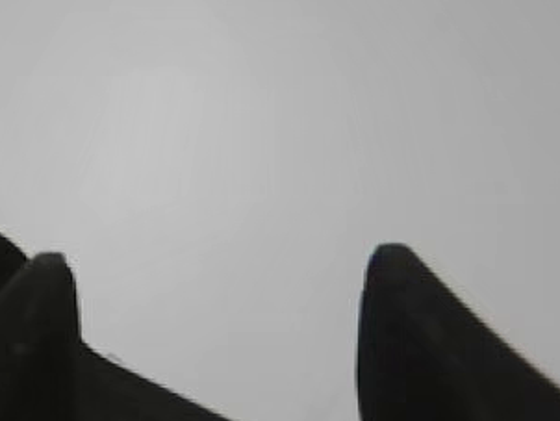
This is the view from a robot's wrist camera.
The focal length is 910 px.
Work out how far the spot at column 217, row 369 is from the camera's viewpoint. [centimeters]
32.7
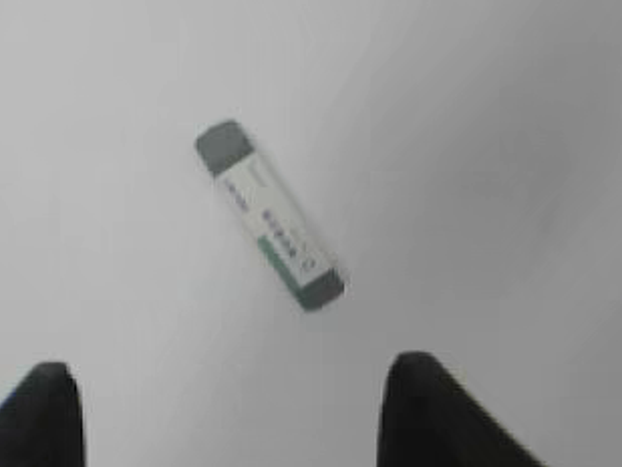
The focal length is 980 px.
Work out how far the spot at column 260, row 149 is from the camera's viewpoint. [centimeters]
30.5
